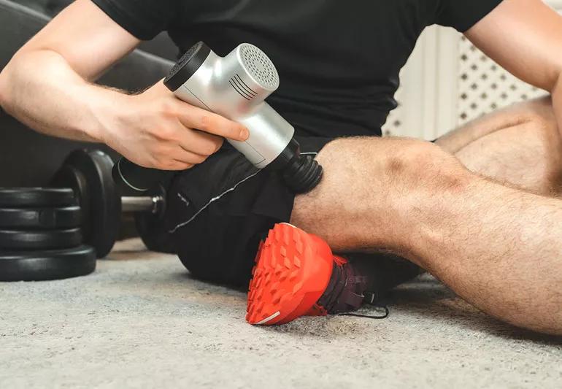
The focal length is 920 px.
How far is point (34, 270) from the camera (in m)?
1.43
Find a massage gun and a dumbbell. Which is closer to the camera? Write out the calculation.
Massage gun: pixel (237, 104), depth ≈ 103.0 cm
Dumbbell: pixel (111, 203), depth ≈ 161.1 cm
Compare the depths: 103.0 < 161.1
Closer to the camera: massage gun
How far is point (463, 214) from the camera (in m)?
1.06
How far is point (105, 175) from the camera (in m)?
1.60
